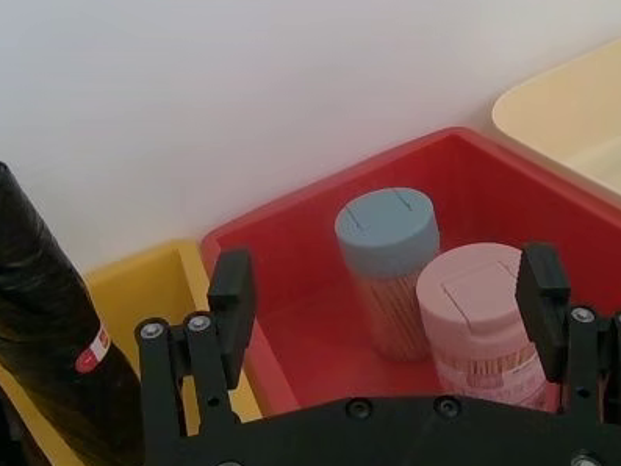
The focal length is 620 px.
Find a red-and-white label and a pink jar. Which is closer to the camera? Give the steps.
Red-and-white label: at (94, 352), depth ≈ 28.0 cm
Pink jar: at (466, 290), depth ≈ 25.3 cm
Compare the depths: 25.3 < 28.0
Closer: pink jar
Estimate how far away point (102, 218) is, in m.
0.336
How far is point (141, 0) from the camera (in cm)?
30.9
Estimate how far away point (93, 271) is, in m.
0.343
